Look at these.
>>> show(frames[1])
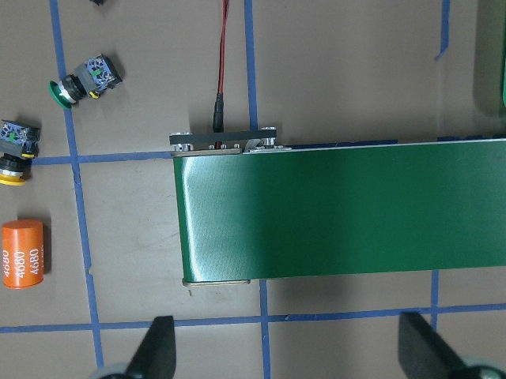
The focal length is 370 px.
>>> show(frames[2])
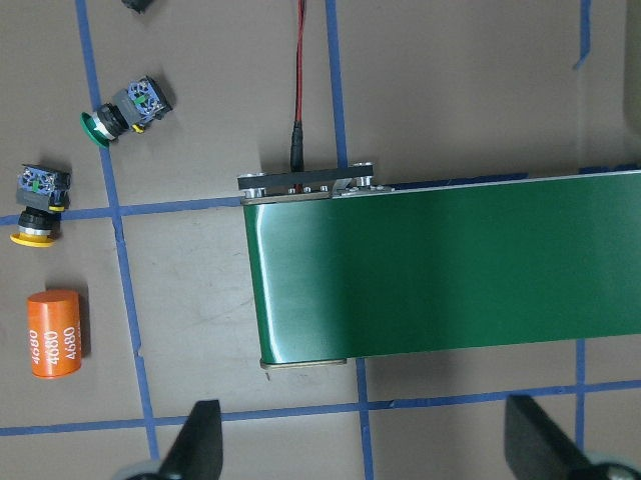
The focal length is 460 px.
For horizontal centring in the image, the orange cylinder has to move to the right.
